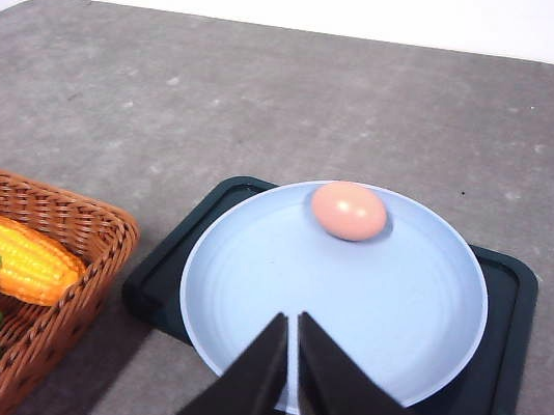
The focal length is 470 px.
**Question:** For this photo, is point (33, 366) or point (12, 258) closer to the camera?
**Answer:** point (33, 366)

**Question:** Let me know whether point (487, 275) is farther from the camera than 20 centimeters. Yes or no?
**Answer:** yes

**Question:** Can you tell how far point (468, 170) is from the camera in centimeters? Leave out the unit.
**Answer:** 43.7

**Question:** Length of the straight line joining point (487, 275) and point (453, 270) in centimeters? Leave out the unit.
**Answer:** 3.6

**Question:** Point (530, 70) further away than point (453, 270)? Yes or no?
**Answer:** yes

**Question:** Give me the range from the camera to point (547, 224). Give it in centimeters. Leave out the unit.
**Answer:** 37.9

**Question:** how far apart point (12, 258) and point (33, 366)
Give it in centimeters. Leave out the unit.
**Answer:** 8.6

